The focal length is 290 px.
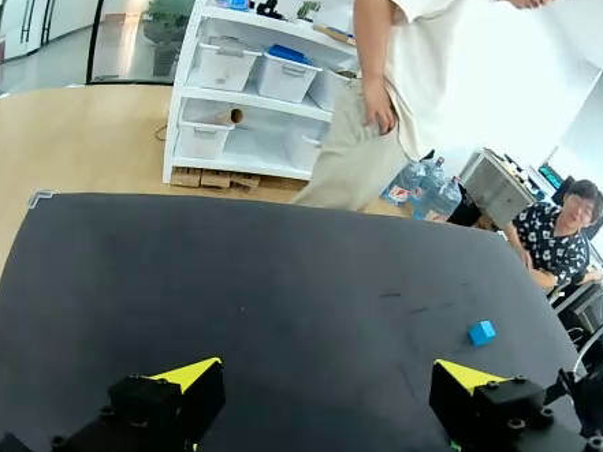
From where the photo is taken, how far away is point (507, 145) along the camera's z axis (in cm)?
238.5

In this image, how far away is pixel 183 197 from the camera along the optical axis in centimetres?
39.4

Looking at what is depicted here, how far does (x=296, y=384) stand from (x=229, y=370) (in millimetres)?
69

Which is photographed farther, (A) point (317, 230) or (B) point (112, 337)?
(A) point (317, 230)

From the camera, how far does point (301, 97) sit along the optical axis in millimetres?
1384

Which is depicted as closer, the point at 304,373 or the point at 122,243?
the point at 304,373

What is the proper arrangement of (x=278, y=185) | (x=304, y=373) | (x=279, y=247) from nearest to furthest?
(x=304, y=373)
(x=279, y=247)
(x=278, y=185)

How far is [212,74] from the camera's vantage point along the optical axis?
1174 mm

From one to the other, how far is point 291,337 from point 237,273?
0.327 feet

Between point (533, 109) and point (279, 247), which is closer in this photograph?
point (279, 247)

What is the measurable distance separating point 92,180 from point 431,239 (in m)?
1.63

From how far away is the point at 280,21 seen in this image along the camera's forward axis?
1.11m

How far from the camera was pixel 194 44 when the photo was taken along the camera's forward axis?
1031 millimetres

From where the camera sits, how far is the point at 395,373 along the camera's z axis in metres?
0.30

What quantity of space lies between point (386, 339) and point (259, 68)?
1391 millimetres

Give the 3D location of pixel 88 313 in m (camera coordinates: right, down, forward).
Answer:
(-0.218, 0.079, 0.222)

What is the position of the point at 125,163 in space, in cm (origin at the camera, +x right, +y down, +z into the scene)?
(-105.4, -40.0, 146.4)

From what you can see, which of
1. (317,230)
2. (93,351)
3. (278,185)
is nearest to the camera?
(93,351)

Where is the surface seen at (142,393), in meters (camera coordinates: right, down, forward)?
(-0.046, 0.045, 0.062)

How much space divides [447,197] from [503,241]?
1214 mm

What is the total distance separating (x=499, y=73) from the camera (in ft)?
6.04

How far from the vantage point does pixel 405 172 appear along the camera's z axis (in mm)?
1984

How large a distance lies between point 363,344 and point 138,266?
0.917 feet
